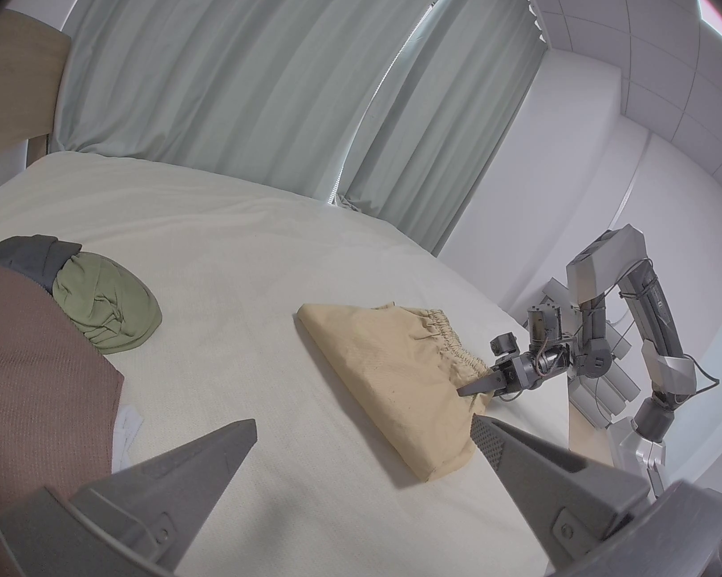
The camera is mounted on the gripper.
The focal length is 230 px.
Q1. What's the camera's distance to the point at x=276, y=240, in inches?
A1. 19.9 in

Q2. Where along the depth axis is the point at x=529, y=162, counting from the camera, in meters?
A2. 1.630 m

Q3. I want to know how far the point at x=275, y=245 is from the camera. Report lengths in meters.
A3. 0.479 m

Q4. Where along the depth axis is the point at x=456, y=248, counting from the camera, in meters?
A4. 2.127 m

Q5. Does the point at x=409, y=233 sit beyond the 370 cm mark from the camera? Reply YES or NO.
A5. NO

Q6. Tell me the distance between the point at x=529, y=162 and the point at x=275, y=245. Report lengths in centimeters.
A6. 227.8 cm

